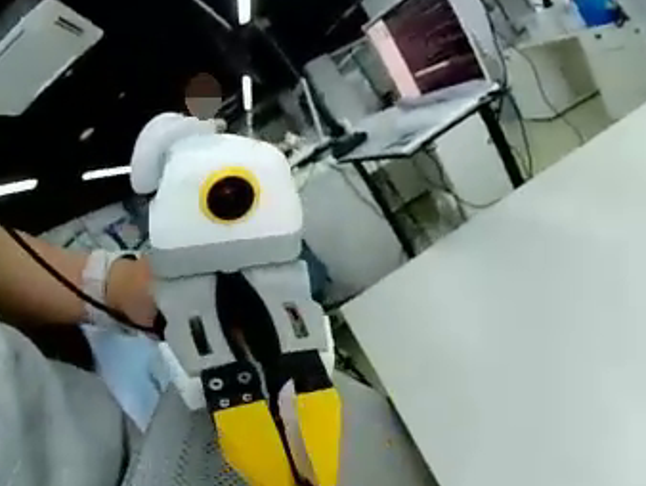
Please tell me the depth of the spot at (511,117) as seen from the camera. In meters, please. approx. 3.594m
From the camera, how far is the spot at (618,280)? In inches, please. approx. 11.2in
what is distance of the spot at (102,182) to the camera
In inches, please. approx. 183.2in
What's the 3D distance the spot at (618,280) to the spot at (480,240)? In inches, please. approx. 8.6in
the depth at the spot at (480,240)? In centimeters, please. approx. 49.2cm
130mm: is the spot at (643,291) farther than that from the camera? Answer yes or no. yes
